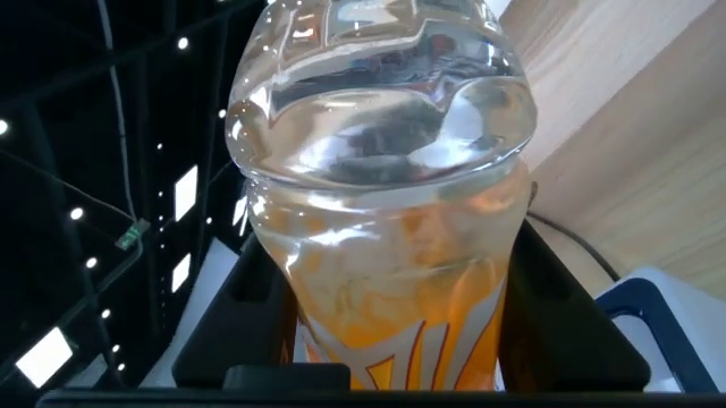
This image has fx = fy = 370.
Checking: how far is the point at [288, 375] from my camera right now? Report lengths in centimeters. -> 6.1 centimeters.
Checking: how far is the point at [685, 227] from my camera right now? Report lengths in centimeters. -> 23.4 centimeters.
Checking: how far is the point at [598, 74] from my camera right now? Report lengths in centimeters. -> 37.1 centimeters.
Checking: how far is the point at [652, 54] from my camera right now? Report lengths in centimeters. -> 34.5 centimeters.
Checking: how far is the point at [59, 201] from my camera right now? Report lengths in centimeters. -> 251.5 centimeters.
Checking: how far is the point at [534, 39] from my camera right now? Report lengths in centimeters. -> 36.6 centimeters.
